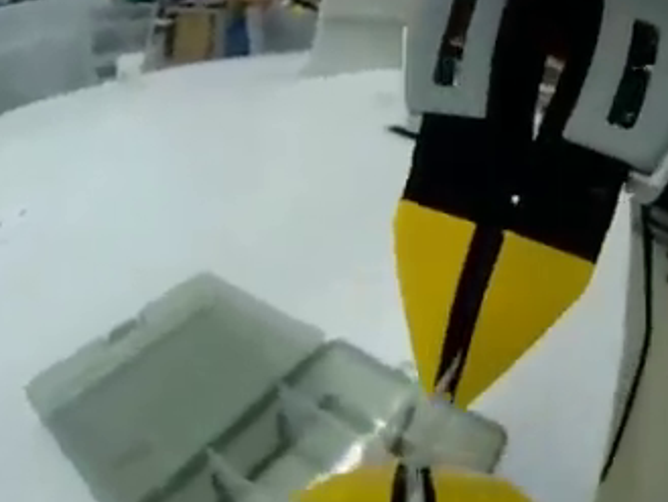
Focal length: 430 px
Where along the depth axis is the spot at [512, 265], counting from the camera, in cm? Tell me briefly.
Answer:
Roughly 9cm from the viewpoint.
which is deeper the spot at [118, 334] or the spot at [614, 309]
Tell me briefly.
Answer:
Probably the spot at [614, 309].
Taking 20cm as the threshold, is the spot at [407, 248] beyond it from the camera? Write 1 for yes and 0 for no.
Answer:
0
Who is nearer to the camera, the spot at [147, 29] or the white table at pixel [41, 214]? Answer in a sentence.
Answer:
The white table at pixel [41, 214] is in front.
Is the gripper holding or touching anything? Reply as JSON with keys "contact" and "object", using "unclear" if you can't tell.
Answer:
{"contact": "unclear", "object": "possibly a small clear or shiny piece at the fingertips"}
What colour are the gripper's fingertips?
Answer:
The fingertips are yellow.
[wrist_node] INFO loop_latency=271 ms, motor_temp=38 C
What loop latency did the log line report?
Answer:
271 ms
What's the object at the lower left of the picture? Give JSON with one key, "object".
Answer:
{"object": "open plastic compartment box with a hinged lid"}
